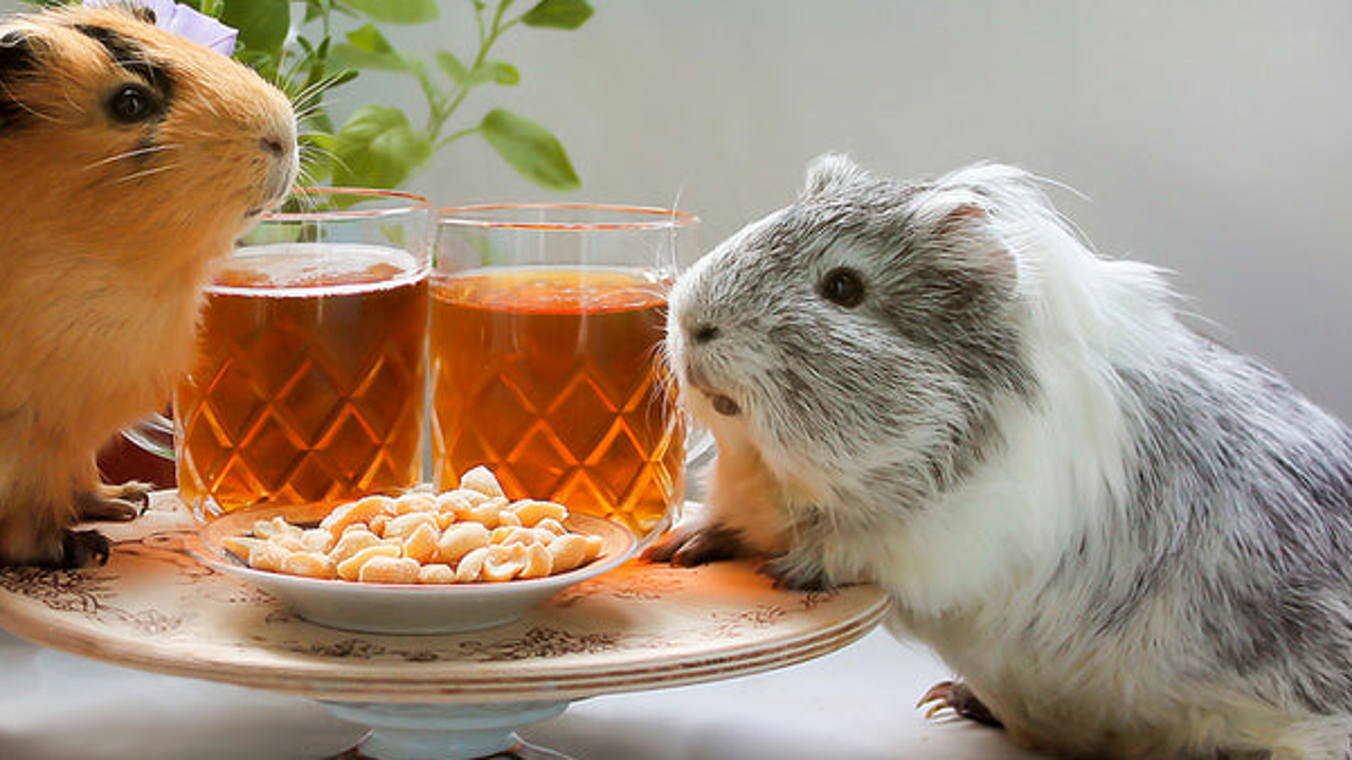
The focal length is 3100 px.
Q: Give me the range from the camera to the footed cake stand at (428, 677).
a. 352mm b. 1559mm c. 3280mm d. 741mm
A: d. 741mm
Q: From this vantage point, how far off is the white bowl at (403, 599)?
a. 356mm b. 764mm c. 1641mm
A: b. 764mm
Q: How far off is the bowl of peanuts at (417, 558) from whoever took this picture?
a. 779mm b. 1505mm
A: a. 779mm
Q: Depth to the glass of tea at (561, 354), please.
a. 519mm b. 839mm c. 2193mm d. 1357mm
A: b. 839mm
Q: what is distance of the spot at pixel (1238, 30) to the camera
a. 1161mm b. 535mm
A: a. 1161mm
Q: Is the spot at pixel (1137, 331) less than 2000mm away from where the picture was taken?
a. Yes b. No
A: a. Yes
Q: So how far is the footed cake stand at (428, 677) from the glass of tea at (561, 354)?
a. 589mm b. 129mm c. 1256mm d. 276mm
A: b. 129mm
